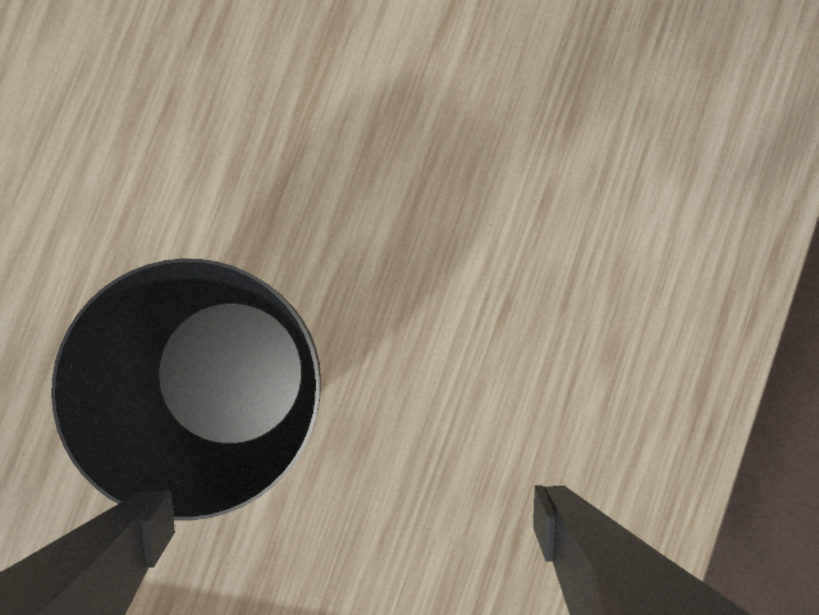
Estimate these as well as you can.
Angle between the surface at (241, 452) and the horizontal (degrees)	73
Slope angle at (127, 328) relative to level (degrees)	81
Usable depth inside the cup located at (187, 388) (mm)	66
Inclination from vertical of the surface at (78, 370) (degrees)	2
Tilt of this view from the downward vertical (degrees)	5
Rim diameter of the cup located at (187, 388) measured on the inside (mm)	77
